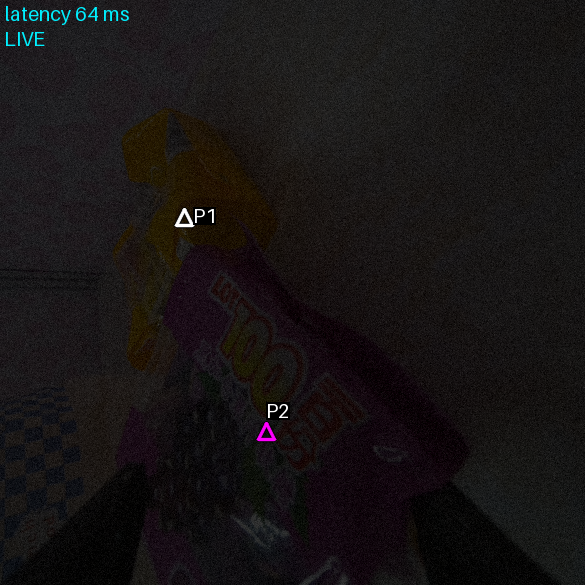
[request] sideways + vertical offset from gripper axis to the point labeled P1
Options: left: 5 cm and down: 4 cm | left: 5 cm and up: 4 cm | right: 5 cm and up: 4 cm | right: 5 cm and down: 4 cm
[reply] left: 5 cm and up: 4 cm
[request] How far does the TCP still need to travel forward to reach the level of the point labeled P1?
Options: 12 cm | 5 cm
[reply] 12 cm
